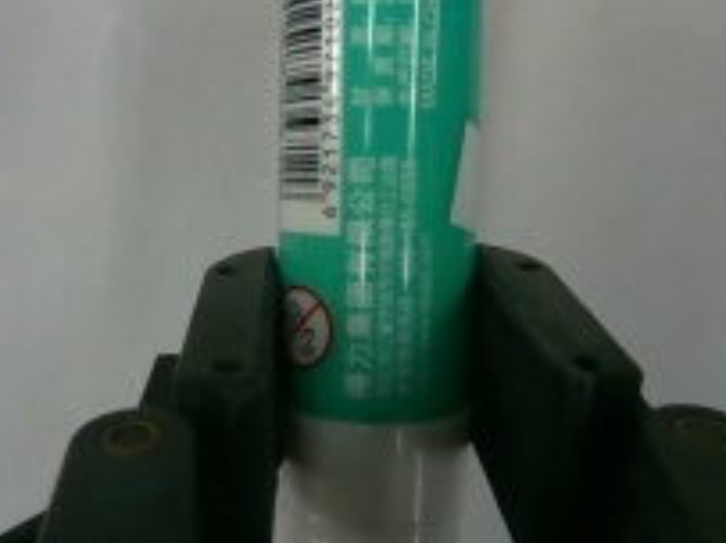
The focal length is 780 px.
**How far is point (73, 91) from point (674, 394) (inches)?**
5.0 inches

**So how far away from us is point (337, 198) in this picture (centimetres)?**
7.7 centimetres

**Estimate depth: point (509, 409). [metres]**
0.081 metres

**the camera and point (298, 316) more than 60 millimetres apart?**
Yes

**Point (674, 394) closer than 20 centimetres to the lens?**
Yes

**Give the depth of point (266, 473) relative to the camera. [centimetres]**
6.9 centimetres

